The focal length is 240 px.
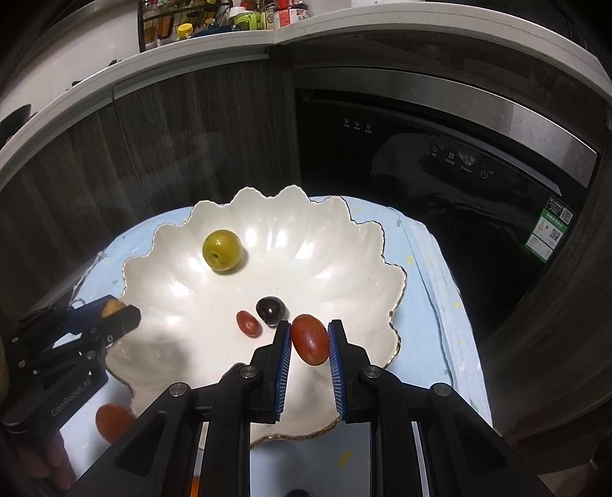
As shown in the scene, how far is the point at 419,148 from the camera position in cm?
30.8

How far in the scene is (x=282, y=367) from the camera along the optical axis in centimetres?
7.8

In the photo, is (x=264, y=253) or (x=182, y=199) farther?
(x=182, y=199)

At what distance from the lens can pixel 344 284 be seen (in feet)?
0.777

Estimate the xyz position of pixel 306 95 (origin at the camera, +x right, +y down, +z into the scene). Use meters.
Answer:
(-0.005, -0.378, 0.434)

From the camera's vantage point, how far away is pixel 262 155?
0.563 metres

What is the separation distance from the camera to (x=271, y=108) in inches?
19.41

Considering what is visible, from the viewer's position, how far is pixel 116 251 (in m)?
0.326

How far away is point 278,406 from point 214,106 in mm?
559

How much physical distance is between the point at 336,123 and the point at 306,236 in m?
0.296

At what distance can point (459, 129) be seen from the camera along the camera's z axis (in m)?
0.236

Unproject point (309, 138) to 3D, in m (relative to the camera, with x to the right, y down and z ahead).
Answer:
(0.002, -0.299, 0.511)

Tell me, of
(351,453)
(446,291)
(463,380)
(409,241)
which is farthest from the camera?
(409,241)

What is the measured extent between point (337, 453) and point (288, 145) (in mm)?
648

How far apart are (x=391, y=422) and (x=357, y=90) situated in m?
0.451

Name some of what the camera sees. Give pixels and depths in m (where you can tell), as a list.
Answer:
- pale blue cloth (428, 306): 0.225 m
- small red fruit (249, 323): 0.209 m
- dark grape (271, 311): 0.210 m
- green round fruit (222, 250): 0.251 m
- oval red fruit (310, 339): 0.109 m
- orange fruit (113, 421)

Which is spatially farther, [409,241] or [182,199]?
[182,199]

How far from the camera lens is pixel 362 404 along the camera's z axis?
6.1cm
